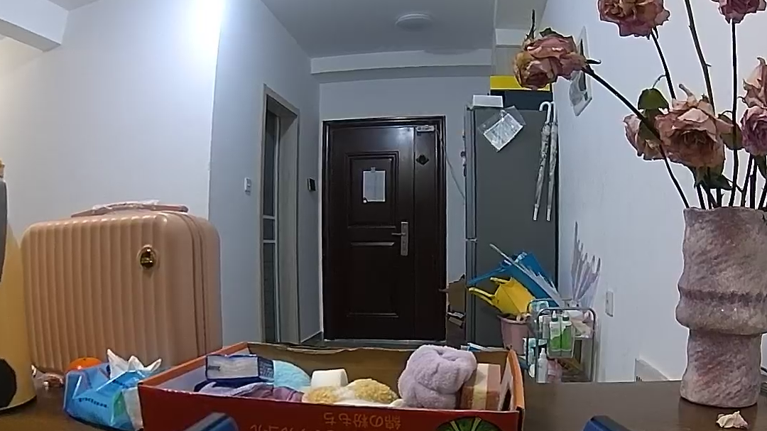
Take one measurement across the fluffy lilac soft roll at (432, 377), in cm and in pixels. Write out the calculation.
Actual size ≈ 5.2 cm
Edge pixels: (403, 371), (464, 385)
Apparent size = √((464 − 403)² + (385 − 371)²) = 63 px
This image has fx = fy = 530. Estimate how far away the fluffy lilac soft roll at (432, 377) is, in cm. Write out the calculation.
Distance = focal length × actual size ÷ apparent size = 530 × 5.2 ÷ 63 = 43.7 cm
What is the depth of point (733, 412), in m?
0.53
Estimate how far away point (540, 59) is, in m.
0.47
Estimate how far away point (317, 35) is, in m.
4.05
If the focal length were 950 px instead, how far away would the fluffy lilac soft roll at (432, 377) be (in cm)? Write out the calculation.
Distance = focal length × actual size ÷ apparent size = 950 × 5.2 ÷ 63 = 78.4 cm
